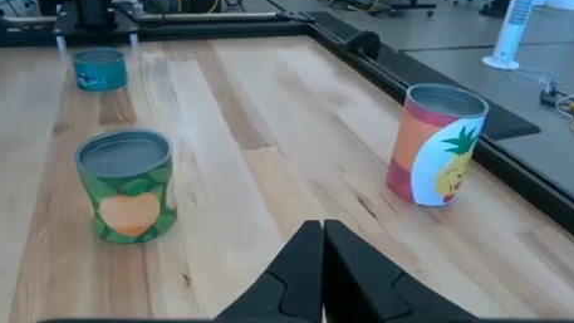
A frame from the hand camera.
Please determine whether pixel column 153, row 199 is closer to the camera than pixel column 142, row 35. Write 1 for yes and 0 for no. 1
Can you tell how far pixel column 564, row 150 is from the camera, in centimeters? 246.3
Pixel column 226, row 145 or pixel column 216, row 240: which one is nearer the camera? pixel column 216, row 240
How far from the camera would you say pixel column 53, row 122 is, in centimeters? 42.8
